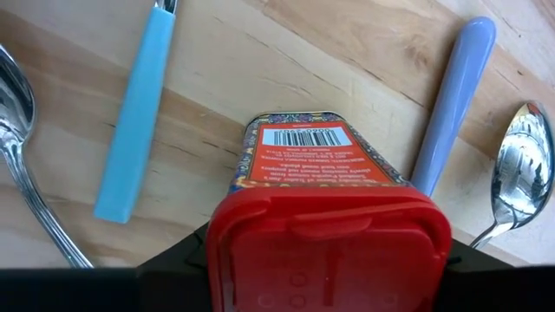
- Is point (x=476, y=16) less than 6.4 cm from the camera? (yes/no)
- no
